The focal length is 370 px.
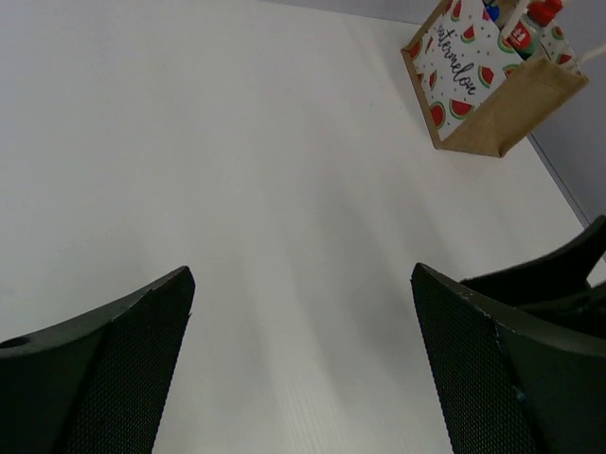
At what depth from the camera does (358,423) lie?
0.34 metres

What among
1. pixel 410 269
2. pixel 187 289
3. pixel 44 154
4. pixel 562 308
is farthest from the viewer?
pixel 410 269

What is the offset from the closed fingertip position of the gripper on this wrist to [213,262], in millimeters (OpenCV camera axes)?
(-87, 13, 203)

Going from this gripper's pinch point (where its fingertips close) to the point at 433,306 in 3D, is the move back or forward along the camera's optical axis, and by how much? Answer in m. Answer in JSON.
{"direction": "back", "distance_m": 0.026}

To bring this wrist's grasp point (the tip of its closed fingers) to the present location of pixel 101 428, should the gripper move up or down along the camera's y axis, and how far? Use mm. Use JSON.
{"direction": "down", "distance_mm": 28}

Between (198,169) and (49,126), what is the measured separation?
5.66 inches

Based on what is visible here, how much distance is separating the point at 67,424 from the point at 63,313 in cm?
26.4

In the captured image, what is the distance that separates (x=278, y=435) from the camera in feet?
1.01

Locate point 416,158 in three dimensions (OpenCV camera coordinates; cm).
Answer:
(15.6, -10.2, 52.6)

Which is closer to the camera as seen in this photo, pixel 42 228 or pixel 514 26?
pixel 42 228

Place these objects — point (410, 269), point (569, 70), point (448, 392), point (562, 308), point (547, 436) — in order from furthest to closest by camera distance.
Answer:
point (569, 70)
point (410, 269)
point (562, 308)
point (448, 392)
point (547, 436)

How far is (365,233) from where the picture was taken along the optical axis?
0.43 m

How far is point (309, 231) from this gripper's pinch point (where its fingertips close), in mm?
258

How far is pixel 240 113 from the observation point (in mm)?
445

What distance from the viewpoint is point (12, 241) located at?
0.984 ft

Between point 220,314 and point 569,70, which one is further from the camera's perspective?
point 569,70

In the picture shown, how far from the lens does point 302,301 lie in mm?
368

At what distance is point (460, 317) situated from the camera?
0.10 metres

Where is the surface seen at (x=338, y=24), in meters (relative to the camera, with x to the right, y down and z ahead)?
(0.053, -0.341, 0.607)

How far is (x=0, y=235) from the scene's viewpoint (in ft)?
0.98

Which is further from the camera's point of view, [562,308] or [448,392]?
[562,308]

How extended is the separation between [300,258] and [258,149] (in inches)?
5.51

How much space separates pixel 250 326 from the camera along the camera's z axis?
1.113 feet

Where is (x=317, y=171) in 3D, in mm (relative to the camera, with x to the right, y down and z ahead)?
(14, -71, 449)

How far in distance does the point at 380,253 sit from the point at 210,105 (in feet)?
0.87

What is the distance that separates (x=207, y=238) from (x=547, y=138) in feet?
2.35

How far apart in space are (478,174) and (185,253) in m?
0.45
